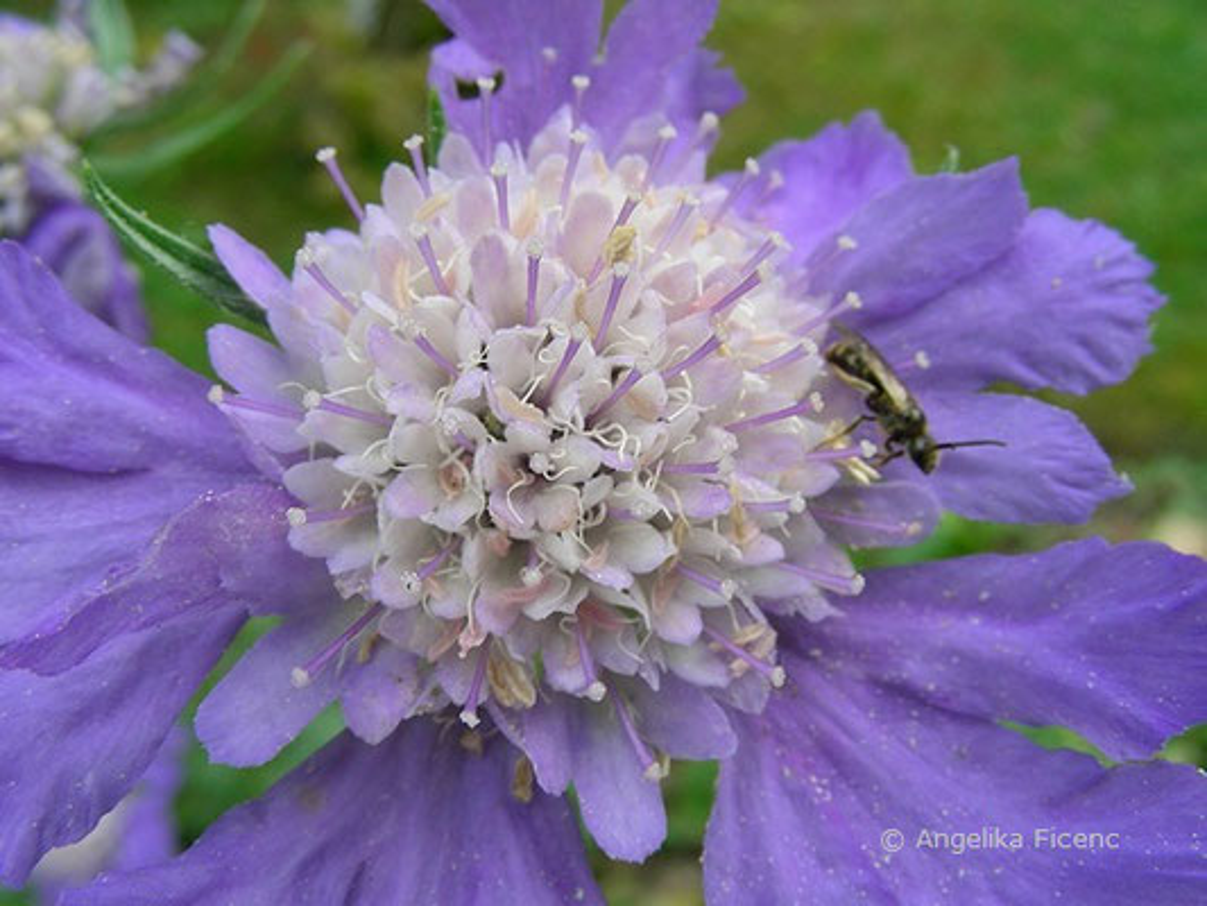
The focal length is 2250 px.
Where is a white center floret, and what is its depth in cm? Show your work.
Location: (560, 426)
Endpoints: (374, 204), (777, 685)
Apparent size = sqrt((777 - 374)^2 + (685 - 204)^2) = 628 px
Actual size ≈ 2.7 cm
Depth = focal length * actual size / apparent size = 2250 * 2.7 / 628 = 9.7 cm
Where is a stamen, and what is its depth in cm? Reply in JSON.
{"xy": [252, 404], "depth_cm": 9.6}
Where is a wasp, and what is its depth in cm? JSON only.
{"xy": [888, 402], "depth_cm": 10.1}
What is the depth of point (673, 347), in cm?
9.8
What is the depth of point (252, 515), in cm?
9.3
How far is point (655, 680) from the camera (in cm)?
9.6
